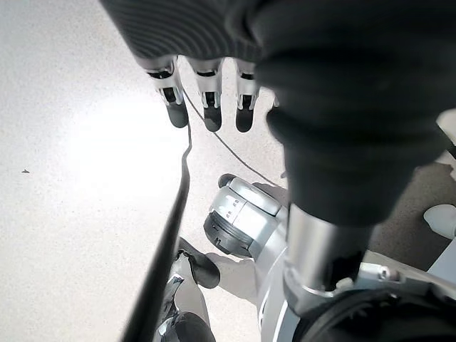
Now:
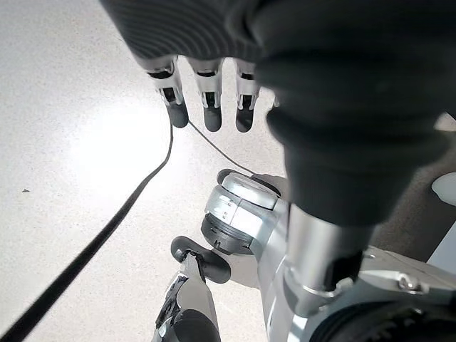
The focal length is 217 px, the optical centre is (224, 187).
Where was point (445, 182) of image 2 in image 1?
[437, 213]
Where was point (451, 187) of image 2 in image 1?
[442, 218]
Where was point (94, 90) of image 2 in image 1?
[109, 82]
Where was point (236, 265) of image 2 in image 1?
[226, 271]
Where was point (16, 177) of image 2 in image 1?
[17, 157]
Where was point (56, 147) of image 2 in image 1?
[63, 133]
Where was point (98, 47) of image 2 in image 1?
[119, 42]
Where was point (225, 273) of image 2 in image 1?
[214, 278]
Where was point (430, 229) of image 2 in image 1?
[419, 256]
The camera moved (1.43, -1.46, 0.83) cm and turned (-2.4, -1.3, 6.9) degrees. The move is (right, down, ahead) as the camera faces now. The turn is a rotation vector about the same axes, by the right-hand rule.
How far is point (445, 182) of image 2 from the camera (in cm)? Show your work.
In image 1: (437, 213)
Lens distortion: small
Corrected for the turn = (437, 213) rotated by (2.4, 1.3, -6.9) degrees = (448, 178)
Parallax in y = 178 - 182 = -4 px, too small to triangulate
Estimated depth ≈ 65.9 cm
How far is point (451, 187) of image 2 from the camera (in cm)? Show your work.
In image 1: (442, 218)
Lens distortion: small
Corrected for the turn = (442, 218) rotated by (2.4, 1.3, -6.9) degrees = (453, 182)
Parallax in y = 182 - 187 = -5 px, too small to triangulate
Estimated depth ≈ 63.9 cm
